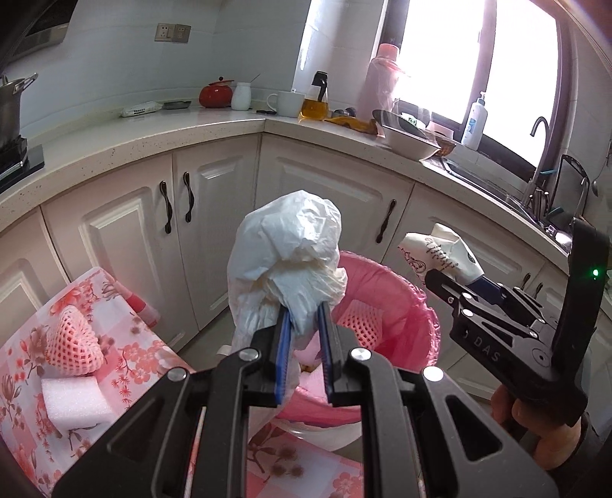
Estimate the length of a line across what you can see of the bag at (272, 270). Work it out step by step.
Physical size ≈ 5.6 cm
Opposite edges: (227, 273), (338, 268)
Size in pixels = √((338 − 227)² + (273 − 268)²) = 111 px
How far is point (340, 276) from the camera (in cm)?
12.4
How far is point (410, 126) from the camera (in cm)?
54.3
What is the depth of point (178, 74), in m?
0.695
